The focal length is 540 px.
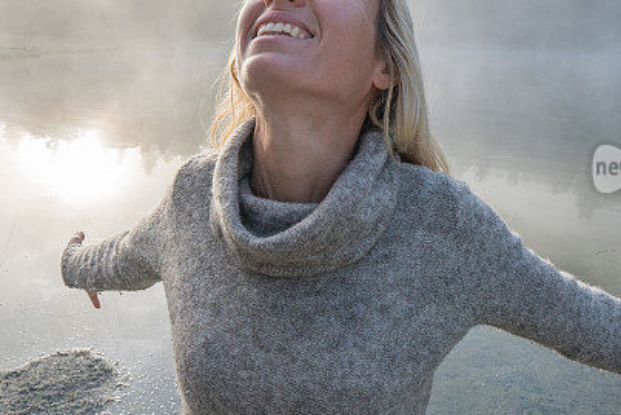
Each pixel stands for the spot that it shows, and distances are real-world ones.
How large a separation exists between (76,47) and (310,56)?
201 feet

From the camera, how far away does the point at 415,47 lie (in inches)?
59.3

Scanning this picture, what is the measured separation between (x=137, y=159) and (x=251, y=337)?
31.7ft

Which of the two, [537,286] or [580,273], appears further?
[580,273]

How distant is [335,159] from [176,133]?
38.8 ft

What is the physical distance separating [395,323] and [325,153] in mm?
464

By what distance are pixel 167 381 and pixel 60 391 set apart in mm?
726

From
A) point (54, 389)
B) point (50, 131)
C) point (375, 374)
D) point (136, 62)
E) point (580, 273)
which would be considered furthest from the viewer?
point (136, 62)

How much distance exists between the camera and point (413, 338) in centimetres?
126

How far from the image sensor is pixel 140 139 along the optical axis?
471 inches

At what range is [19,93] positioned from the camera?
65.8 feet

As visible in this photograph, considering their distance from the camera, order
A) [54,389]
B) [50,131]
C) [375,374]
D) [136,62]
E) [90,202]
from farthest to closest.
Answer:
[136,62] > [50,131] > [90,202] > [54,389] > [375,374]

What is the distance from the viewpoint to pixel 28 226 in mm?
7042

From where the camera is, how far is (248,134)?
1.53 meters

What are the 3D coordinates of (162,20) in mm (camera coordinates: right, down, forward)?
(-16740, -21227, 59955)

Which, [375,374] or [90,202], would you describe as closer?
[375,374]

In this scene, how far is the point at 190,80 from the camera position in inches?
968

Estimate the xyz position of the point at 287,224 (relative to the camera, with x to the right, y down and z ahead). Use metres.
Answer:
(-0.05, 0.04, 1.30)

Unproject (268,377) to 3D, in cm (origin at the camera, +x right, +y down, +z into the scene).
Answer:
(-9, 36, 119)

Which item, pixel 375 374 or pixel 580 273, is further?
pixel 580 273

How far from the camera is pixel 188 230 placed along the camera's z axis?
4.94ft

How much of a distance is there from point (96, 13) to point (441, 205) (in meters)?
69.0

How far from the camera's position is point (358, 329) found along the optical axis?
3.97ft
